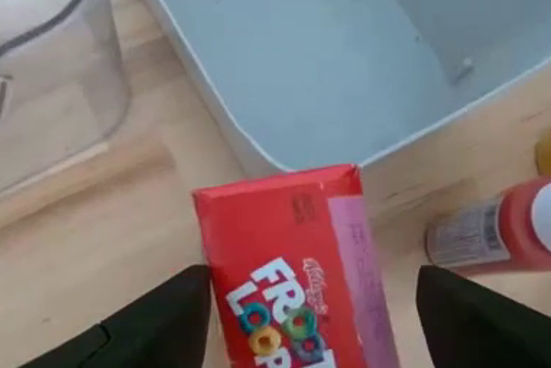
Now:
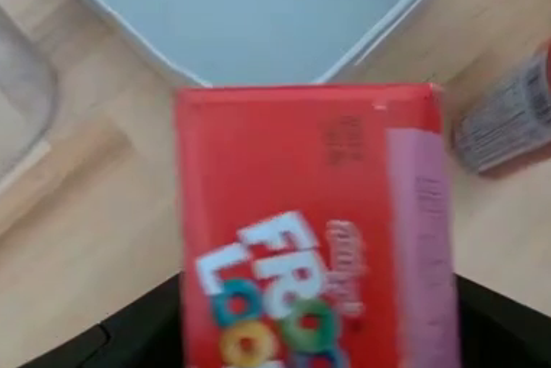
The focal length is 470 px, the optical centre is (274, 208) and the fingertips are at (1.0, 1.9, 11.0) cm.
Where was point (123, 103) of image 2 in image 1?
[177, 132]
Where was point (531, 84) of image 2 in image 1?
[487, 216]
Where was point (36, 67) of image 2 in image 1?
[118, 81]
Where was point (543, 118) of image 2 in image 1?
[489, 243]
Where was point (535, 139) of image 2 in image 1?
[482, 256]
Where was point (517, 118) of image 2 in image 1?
[473, 237]
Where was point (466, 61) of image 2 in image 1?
[451, 180]
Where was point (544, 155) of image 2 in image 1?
[488, 270]
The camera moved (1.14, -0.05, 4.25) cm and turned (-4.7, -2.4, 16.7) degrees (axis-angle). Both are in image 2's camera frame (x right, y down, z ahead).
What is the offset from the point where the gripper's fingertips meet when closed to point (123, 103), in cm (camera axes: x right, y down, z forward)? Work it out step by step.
Same point in image 1: (177, 132)
Lens distortion: small
Without the rotation = (177, 132) rotated by (4.7, 2.4, -16.7) degrees = (173, 122)
Disparity in x = 173 - 123 = 50 px
Pixels from centre = 173 - 274 = -101 px
Depth = (focal length * move right - pixels from centre * move ahead) / disparity = (470 * 1.14 - (-101) * 4.25) / 50 = (535.8 - (-429.25)) / 50 = 965.05 / 50 = 19.3 cm
Right of the camera = (x - centre x) * depth / focal length = (123 - 274) * 19.3 / 470 = -6.2 cm
Down from the camera = (y - centre y) * depth / focal length = (103 - 208) * 19.3 / 470 = -4.3 cm
From the fingertips = (right, down, depth) - fingertips = (-6.2, -4.3, 19.3) - (1.0, 1.9, 11.0) = (-7.2, -6.2, 8.3) cm
Would closing now pinch that exact spot? no
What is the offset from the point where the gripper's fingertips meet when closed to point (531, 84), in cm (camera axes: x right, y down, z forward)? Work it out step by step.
Same point in image 1: (487, 216)
Lens distortion: small
Without the rotation = (487, 216) rotated by (4.7, 2.4, -16.7) degrees = (500, 111)
Disparity in x = 500 - 531 = -31 px
Pixels from centre = 500 - 274 = 226 px
Depth = (focal length * move right - pixels from centre * move ahead) / disparity = (470 * 1.14 - 226 * 4.25) / (-31) = (535.8 - 960.5) / (-31) = -424.7 / (-31) = 13.7 cm
Right of the camera = (x - centre x) * depth / focal length = (531 - 274) * 13.7 / 470 = 7.5 cm
Down from the camera = (y - centre y) * depth / focal length = (84 - 208) * 13.7 / 470 = -3.6 cm
From the fingertips = (right, down, depth) - fingertips = (7.5, -3.6, 13.7) - (1.0, 1.9, 11.0) = (6.5, -5.5, 2.7) cm
Would closing now pinch that exact spot? no
